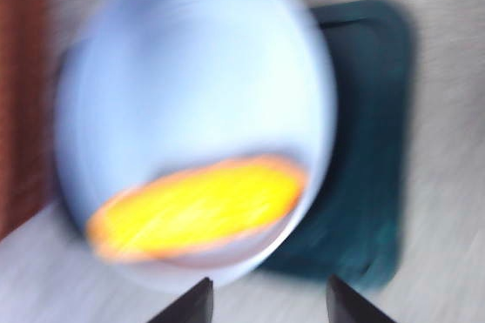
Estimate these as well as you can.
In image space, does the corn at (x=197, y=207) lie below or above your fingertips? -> above
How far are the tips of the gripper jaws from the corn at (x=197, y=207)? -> approximately 0.104 m
